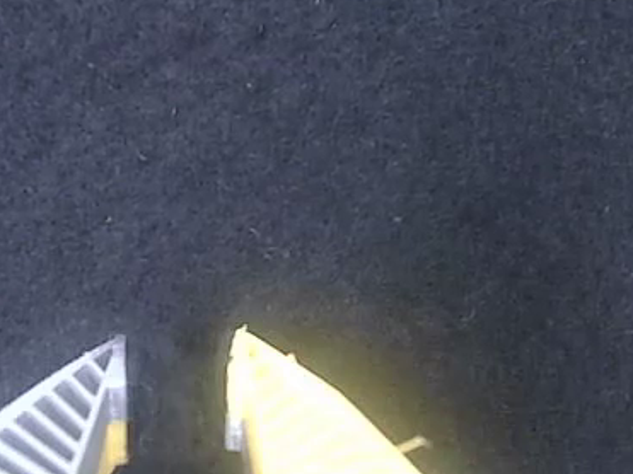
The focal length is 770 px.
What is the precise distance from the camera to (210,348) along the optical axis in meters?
0.145

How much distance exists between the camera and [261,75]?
152 mm

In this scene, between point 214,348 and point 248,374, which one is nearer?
point 248,374

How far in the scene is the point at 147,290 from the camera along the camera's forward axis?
0.143 m

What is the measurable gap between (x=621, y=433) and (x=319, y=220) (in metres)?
0.077

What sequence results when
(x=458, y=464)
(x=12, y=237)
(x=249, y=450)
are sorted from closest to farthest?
(x=249, y=450)
(x=12, y=237)
(x=458, y=464)

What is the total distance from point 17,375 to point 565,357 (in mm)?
109

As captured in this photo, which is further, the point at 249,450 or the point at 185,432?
the point at 185,432

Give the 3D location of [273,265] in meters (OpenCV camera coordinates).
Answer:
(-0.008, 0.005, 0.150)

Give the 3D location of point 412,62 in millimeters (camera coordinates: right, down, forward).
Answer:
(19, -35, 161)

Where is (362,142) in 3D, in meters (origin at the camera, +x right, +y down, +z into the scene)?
(0.009, -0.019, 0.157)

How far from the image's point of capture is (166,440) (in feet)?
0.465

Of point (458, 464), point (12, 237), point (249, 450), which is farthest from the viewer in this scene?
point (458, 464)

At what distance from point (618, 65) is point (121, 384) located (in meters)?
0.125

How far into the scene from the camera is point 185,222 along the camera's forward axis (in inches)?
5.73

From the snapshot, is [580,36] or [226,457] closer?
[226,457]

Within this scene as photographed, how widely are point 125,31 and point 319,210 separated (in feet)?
0.166

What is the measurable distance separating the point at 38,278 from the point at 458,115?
0.294 feet

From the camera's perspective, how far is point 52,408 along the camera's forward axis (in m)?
0.103

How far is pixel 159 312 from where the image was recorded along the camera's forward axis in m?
0.143

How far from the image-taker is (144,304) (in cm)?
14.2

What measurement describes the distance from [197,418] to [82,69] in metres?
0.069

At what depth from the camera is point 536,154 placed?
0.551 ft
